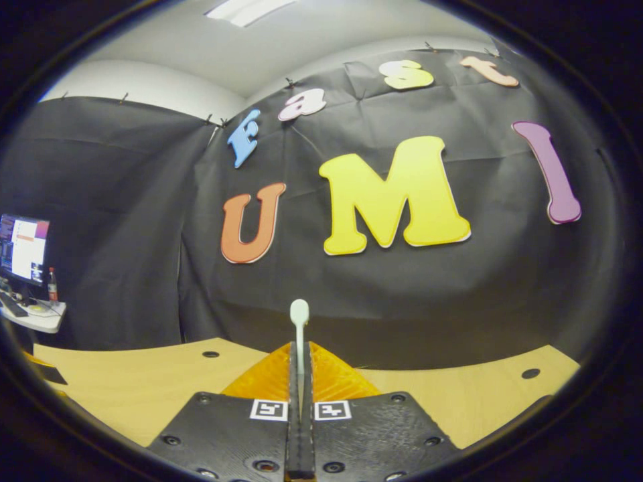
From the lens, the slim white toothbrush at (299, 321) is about 6 inches away.
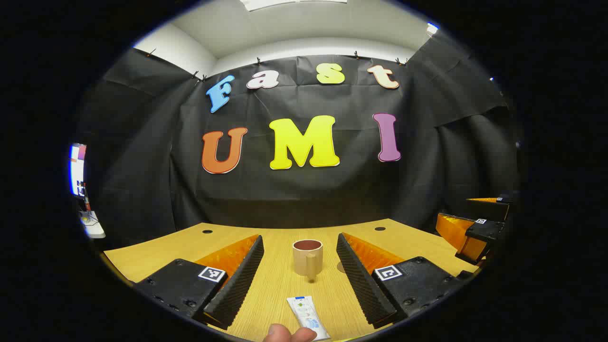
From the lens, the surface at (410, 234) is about 17 inches away.
